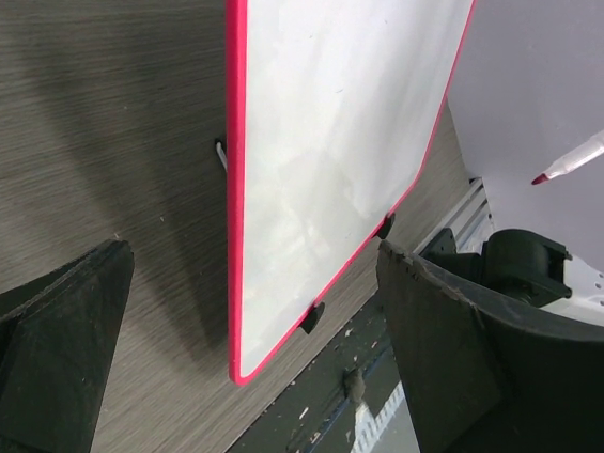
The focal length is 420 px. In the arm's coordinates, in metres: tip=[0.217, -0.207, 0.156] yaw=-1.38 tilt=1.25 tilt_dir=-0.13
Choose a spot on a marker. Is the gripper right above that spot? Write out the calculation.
Marker: pixel (578, 153)
Going straight down, the gripper lands at: (90, 271)
Gap right in the image: about 0.135 m
Gap up in the image: about 0.049 m
Image right, in the arm's axes = (cos(yaw), sin(yaw)) = (cos(-1.38), sin(-1.38)) = (0.190, -0.982)
Image up, in the arm's axes = (-sin(yaw), cos(yaw)) = (0.982, 0.190)
Move = gap right * image right + gap up * image up = 0.135 * (0.190, -0.982) + 0.049 * (0.982, 0.190) = (0.074, -0.123) m
New position = tip + move = (0.217, -0.207) + (0.074, -0.123) = (0.291, -0.330) m
Distance to move = sqrt(0.074^2 + (-0.123)^2) = 0.144 m
Lined up (within 0.02 m)? 0.144 >= 0.02, so no
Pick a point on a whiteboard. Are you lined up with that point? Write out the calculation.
Whiteboard: pixel (345, 30)
Going straight down, the gripper lands at: (90, 271)
Gap right in the image: about 0.051 m
Gap up in the image: about 0.109 m
Image right, in the arm's axes = (cos(yaw), sin(yaw)) = (cos(-1.38), sin(-1.38)) = (0.190, -0.982)
Image up, in the arm's axes = (-sin(yaw), cos(yaw)) = (0.982, 0.190)
Move = gap right * image right + gap up * image up = 0.051 * (0.190, -0.982) + 0.109 * (0.982, 0.190) = (0.117, -0.029) m
New position = tip + move = (0.217, -0.207) + (0.117, -0.029) = (0.334, -0.236) m
Distance to move = sqrt(0.117^2 + (-0.029)^2) = 0.121 m
Lined up (within 0.02 m)? 0.121 >= 0.02, so no
